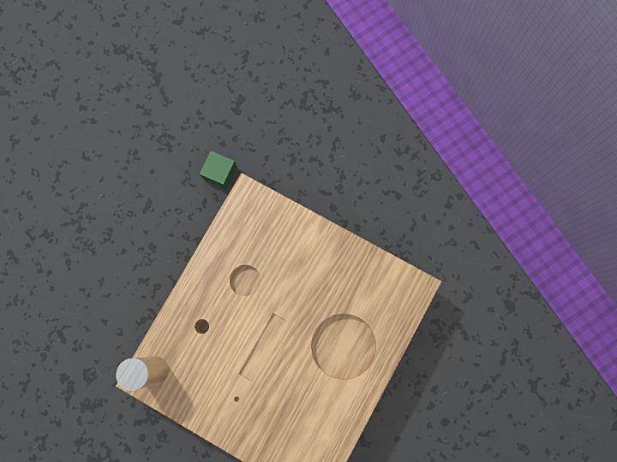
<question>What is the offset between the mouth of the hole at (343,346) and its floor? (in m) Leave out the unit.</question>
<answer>0.010</answer>
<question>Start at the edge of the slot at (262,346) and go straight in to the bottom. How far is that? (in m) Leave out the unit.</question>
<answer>0.003</answer>
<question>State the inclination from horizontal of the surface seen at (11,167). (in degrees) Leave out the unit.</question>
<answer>0</answer>
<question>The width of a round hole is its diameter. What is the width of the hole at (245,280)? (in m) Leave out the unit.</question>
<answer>0.025</answer>
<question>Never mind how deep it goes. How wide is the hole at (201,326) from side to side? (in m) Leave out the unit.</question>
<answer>0.012</answer>
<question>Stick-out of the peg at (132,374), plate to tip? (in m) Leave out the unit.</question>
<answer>0.062</answer>
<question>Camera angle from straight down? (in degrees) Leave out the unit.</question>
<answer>10</answer>
